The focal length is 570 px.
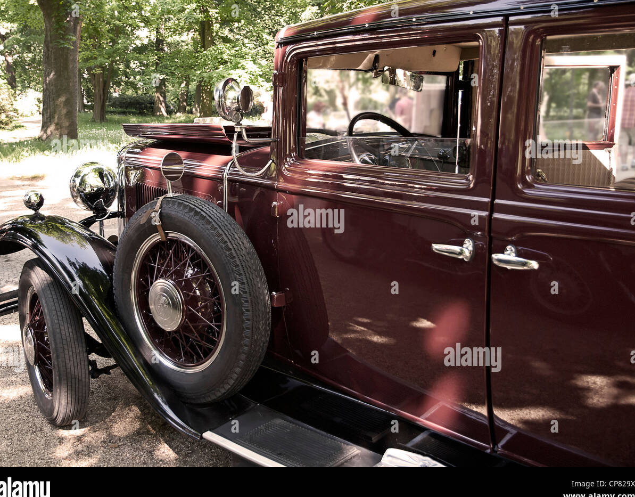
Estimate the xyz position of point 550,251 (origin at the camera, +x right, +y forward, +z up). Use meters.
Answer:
(0.71, 1.75, -0.01)

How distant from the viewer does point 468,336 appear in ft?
6.48

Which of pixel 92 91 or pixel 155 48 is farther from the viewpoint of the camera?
pixel 92 91

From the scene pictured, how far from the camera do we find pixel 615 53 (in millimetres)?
1881

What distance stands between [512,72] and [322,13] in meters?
8.75

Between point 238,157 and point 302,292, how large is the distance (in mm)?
748

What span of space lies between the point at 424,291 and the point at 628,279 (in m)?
0.66

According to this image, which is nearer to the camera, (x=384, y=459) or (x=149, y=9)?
(x=384, y=459)

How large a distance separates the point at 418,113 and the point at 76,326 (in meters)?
1.97

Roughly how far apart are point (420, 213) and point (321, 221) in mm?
475

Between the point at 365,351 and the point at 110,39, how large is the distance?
25708 mm

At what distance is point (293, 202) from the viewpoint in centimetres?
247

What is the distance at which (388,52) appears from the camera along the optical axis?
223cm

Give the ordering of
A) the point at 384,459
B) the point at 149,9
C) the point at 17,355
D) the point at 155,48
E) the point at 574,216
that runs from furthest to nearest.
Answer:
the point at 155,48
the point at 149,9
the point at 17,355
the point at 384,459
the point at 574,216

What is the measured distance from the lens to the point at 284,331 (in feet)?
8.61

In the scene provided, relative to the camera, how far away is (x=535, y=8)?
1717mm

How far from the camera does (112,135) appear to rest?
57.9 feet

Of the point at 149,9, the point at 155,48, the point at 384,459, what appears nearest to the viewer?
the point at 384,459

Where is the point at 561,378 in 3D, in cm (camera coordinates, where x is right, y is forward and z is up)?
(77, 181, -41)

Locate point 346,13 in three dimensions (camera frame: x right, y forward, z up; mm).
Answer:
(116, 2260, 930)

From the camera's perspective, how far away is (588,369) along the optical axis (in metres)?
1.75

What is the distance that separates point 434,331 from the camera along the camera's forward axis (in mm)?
2059

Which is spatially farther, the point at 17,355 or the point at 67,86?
the point at 67,86
